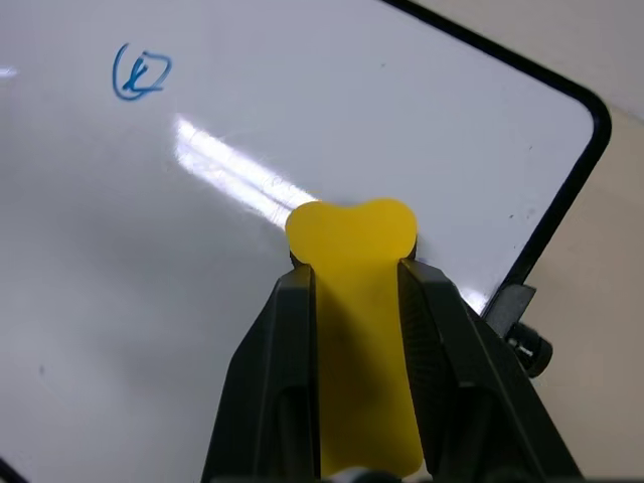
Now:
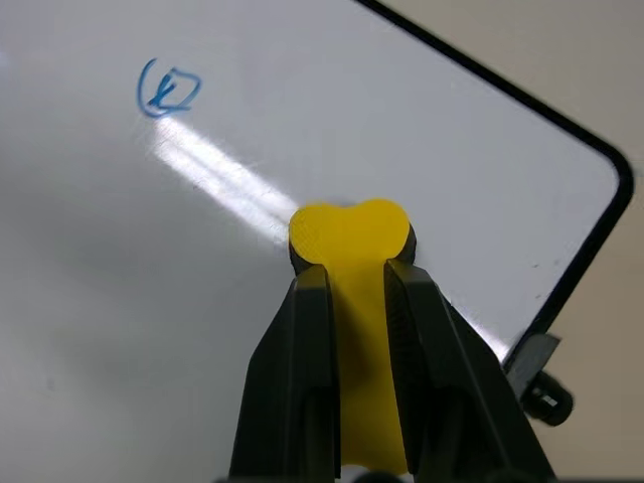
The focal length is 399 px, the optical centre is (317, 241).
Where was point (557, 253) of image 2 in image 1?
[533, 202]
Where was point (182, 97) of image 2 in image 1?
[154, 78]
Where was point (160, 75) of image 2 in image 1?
[133, 59]
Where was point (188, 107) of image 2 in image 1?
[161, 87]
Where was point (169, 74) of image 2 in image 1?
[141, 58]
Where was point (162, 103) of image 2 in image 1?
[136, 85]
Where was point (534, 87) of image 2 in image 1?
[503, 35]
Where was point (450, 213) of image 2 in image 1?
[420, 170]
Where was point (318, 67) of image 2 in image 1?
[282, 37]
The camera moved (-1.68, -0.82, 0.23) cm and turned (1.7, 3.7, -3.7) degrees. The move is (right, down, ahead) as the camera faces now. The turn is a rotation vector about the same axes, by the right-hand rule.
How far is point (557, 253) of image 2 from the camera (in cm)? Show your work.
Same point in image 1: (533, 202)
Lens distortion: small
Corrected for the turn = (533, 202) rotated by (-1.7, -3.7, 3.7) degrees = (502, 228)
Shift in x = 502 − 557 = -55 px
Pixels from centre = 502 − 317 = 185 px
Depth = (focal length × move right − pixels from centre × move ahead) / shift = (399 × (-1.68) − 185 × 0.23) / (-55) = (-670.32 − 42.55) / (-55) = -712.87 / (-55) = 13.0 cm
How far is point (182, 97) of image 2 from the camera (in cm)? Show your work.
Same point in image 1: (154, 78)
Lens distortion: small
Corrected for the turn = (154, 78) rotated by (-1.7, -3.7, 3.7) degrees = (136, 76)
Shift in x = 136 − 182 = -46 px
Pixels from centre = 136 − 317 = -181 px
Depth = (focal length × move right − pixels from centre × move ahead) / shift = (399 × (-1.68) − (-181) × 0.23) / (-46) = (-670.32 − (-41.63)) / (-46) = -628.69 / (-46) = 13.7 cm
